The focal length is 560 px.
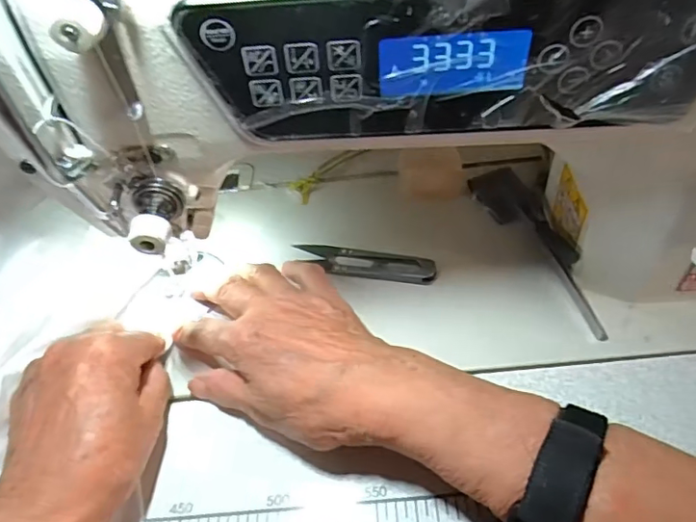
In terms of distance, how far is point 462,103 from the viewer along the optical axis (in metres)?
0.229

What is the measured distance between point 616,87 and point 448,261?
0.180 metres

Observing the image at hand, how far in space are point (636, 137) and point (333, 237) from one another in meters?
0.207

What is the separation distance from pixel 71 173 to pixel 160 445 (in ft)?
0.508

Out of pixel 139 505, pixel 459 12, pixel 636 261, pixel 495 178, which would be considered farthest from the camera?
pixel 495 178

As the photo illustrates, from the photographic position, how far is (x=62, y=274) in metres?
0.322

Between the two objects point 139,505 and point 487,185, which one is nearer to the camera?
point 139,505

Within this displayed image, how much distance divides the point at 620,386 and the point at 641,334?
4.1 centimetres

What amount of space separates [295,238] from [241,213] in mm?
48

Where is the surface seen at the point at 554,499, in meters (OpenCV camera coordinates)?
(0.082, 0.095, 0.224)

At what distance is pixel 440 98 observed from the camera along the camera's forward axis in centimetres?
22.6

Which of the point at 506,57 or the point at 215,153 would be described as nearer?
the point at 506,57

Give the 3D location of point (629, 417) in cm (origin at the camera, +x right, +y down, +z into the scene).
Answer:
(15.2, 8.4, 30.1)

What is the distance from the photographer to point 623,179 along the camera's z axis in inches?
11.21

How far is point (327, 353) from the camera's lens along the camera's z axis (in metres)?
0.282

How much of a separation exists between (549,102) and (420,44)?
5.8 centimetres

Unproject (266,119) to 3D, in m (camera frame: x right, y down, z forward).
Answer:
(-0.034, -0.058, 0.232)

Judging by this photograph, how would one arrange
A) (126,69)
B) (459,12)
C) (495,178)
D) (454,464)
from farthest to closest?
(495,178)
(454,464)
(126,69)
(459,12)

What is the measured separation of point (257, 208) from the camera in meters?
0.423

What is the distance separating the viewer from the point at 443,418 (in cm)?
25.1

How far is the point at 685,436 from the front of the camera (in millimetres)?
292

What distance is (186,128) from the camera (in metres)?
0.243

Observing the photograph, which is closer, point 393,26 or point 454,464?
point 393,26
